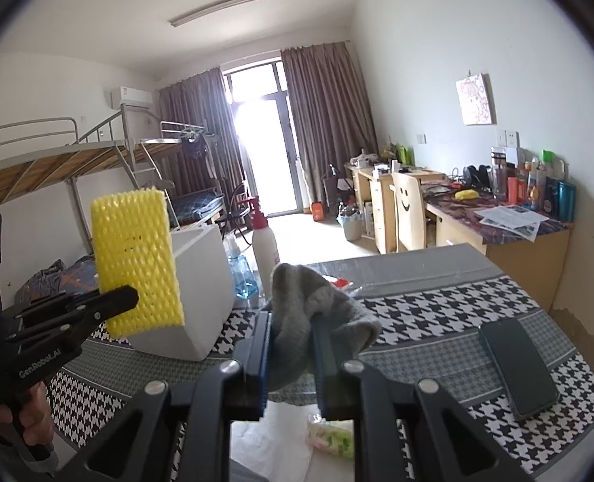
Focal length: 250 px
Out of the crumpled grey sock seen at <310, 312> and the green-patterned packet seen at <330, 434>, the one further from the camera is the green-patterned packet.
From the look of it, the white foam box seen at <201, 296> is 34.7 centimetres from the camera.
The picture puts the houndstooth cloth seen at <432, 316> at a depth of 33.3 centimetres.
